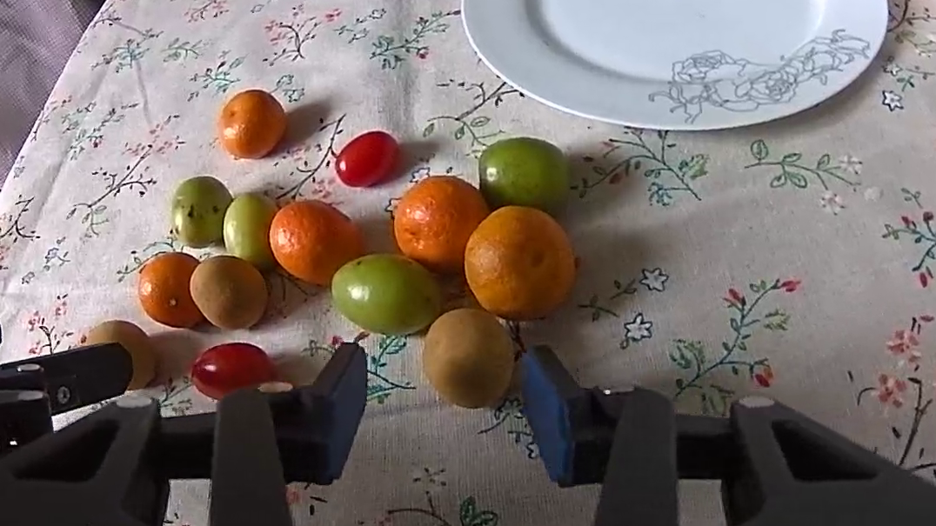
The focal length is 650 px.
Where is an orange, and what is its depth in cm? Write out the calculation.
Location: (521, 263)
Edge pixels: (463, 263), (578, 263)
Size in the image = 578 − 463 = 115 px
Actual size ≈ 3.5 cm
Depth = focal length × actual size / size in the image = 650 × 3.5 / 115 = 19.8 cm
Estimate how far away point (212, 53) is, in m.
0.377
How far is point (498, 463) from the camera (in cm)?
17.7
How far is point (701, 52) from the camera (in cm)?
25.7
